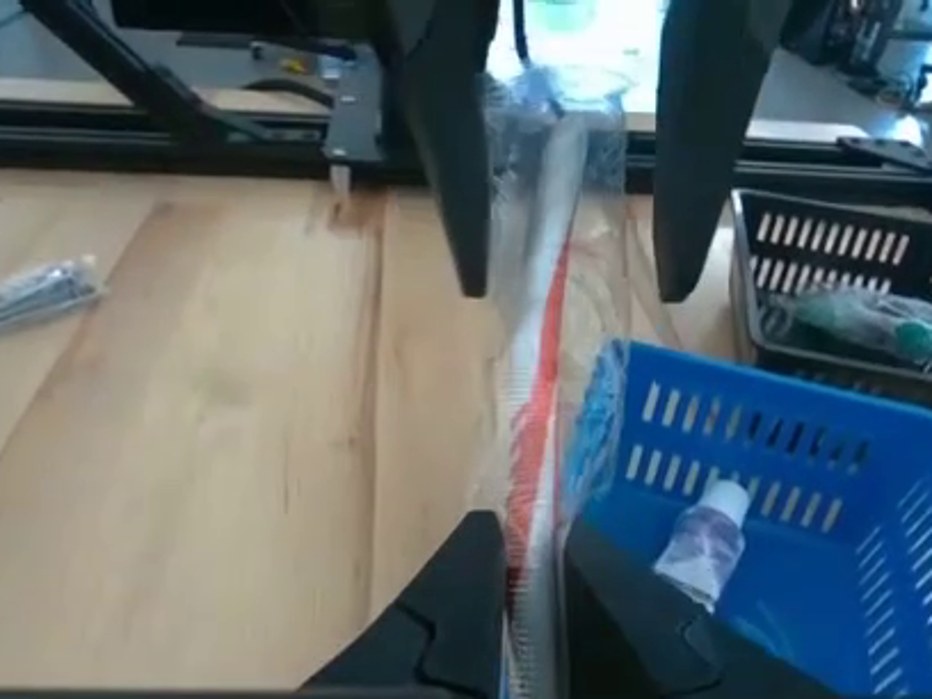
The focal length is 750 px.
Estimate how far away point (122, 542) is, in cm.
24.4
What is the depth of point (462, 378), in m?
0.33
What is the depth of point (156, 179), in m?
0.47
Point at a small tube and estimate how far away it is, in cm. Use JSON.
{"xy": [706, 549], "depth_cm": 23.0}
